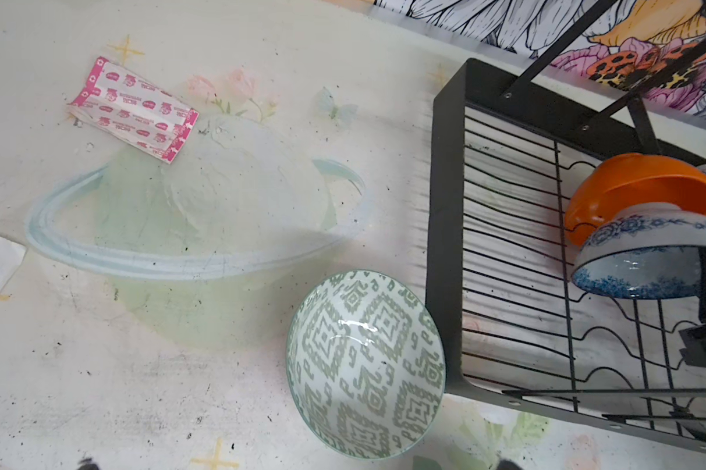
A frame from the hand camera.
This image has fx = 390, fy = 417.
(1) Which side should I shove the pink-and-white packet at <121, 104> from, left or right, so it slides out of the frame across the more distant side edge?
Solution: left
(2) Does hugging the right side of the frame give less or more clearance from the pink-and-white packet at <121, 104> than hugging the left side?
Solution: more
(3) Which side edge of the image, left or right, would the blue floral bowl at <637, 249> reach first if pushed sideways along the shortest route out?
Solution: right
